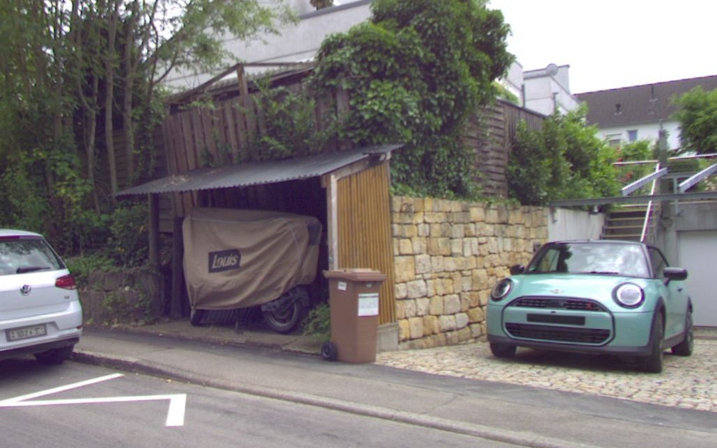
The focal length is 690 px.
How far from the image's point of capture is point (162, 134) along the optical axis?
10.9m

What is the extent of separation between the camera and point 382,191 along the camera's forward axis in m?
8.36

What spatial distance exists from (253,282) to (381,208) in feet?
5.68

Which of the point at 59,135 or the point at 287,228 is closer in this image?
the point at 287,228

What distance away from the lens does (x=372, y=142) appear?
29.9ft

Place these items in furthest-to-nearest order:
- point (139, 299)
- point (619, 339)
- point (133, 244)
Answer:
point (133, 244) → point (139, 299) → point (619, 339)

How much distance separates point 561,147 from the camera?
1286 centimetres

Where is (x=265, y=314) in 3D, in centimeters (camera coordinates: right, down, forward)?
(-111, 104, 822)

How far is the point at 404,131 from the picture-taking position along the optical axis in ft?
31.2

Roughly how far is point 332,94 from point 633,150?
1509 cm

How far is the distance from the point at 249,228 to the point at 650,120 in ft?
158

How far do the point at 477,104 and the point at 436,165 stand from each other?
99 cm

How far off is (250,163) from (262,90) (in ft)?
4.83

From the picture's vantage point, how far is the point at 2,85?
13.1 m

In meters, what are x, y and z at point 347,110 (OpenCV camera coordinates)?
(-0.17, -1.44, 9.11)

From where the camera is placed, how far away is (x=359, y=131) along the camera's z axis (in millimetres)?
9110

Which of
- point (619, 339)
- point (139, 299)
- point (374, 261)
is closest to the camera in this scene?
point (619, 339)

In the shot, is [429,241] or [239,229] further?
[429,241]

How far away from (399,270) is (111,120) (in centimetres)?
557

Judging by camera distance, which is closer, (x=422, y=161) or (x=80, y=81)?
(x=422, y=161)

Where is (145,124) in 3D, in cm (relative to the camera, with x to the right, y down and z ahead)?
(-328, -150, 1038)

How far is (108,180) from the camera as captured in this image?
11.7m

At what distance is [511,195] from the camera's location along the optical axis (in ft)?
39.1
